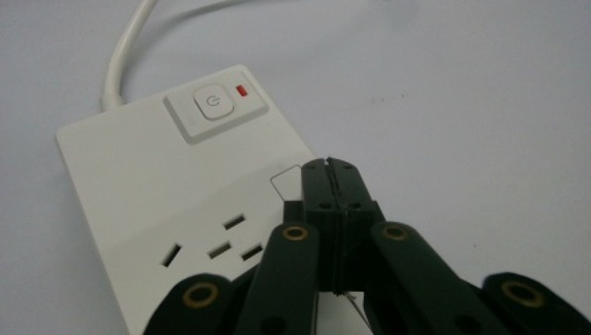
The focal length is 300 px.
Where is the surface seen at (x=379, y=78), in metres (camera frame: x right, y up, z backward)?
(0.053, 0.056, -0.189)

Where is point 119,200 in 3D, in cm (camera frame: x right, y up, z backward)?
(-6.3, -1.2, -10.8)

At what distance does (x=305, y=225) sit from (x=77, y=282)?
0.100 m

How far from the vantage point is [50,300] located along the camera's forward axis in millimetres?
112

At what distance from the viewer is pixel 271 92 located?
0.568 ft

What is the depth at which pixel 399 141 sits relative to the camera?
167 millimetres

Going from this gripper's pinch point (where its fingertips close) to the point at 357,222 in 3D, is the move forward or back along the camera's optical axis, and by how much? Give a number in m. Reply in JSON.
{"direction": "back", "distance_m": 0.035}

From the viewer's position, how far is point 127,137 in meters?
0.120

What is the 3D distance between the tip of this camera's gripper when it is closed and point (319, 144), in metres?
0.050

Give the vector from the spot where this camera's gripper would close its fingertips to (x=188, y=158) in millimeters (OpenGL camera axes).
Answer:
(-52, 11, -5)

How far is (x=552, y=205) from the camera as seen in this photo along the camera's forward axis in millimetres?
159

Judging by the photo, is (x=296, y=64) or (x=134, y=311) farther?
(x=296, y=64)

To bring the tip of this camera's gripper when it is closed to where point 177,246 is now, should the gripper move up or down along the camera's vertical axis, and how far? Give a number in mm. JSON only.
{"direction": "down", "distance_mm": 20}

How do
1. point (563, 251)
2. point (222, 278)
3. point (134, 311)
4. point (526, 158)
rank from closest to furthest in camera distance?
point (222, 278) < point (134, 311) < point (563, 251) < point (526, 158)

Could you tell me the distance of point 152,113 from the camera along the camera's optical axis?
0.417 ft

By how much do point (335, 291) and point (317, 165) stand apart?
44mm

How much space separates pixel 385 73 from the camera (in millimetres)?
193

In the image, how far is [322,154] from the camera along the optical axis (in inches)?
6.19

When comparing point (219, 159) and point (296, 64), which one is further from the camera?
point (296, 64)

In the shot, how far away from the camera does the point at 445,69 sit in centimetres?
20.2

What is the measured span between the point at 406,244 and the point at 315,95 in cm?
12.4

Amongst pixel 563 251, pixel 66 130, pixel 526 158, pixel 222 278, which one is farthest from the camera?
pixel 526 158

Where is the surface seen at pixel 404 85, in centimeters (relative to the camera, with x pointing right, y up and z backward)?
(6.8, 5.1, -18.9)

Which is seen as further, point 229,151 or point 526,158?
point 526,158

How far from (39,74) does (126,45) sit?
1.93 inches

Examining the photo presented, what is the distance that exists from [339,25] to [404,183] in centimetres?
12.4

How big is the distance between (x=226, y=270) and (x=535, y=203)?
6.35 inches
